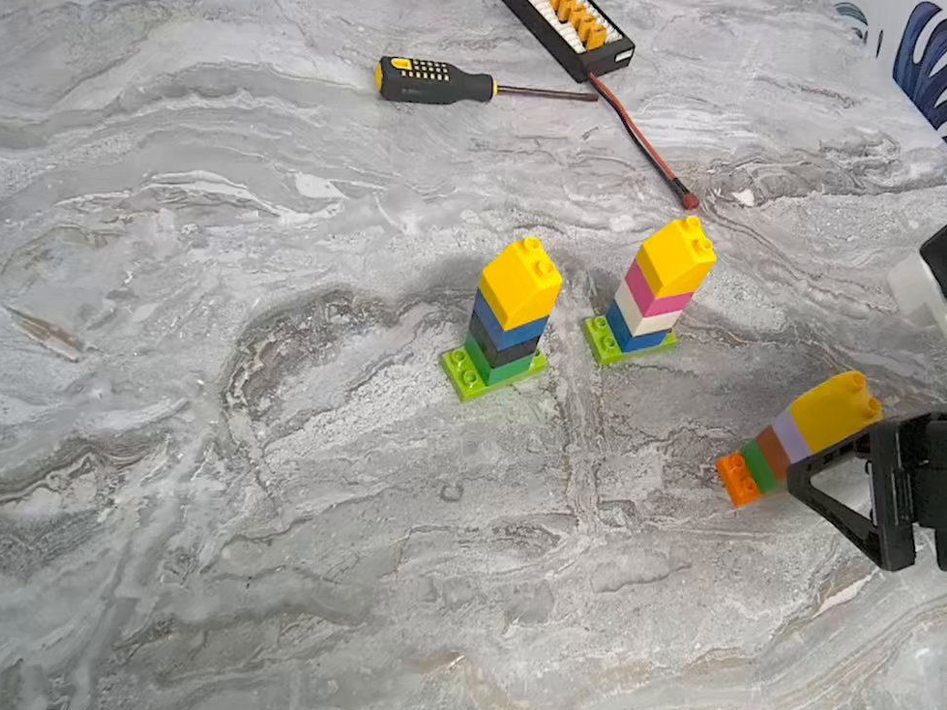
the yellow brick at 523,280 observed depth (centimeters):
35
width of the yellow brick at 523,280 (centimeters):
4
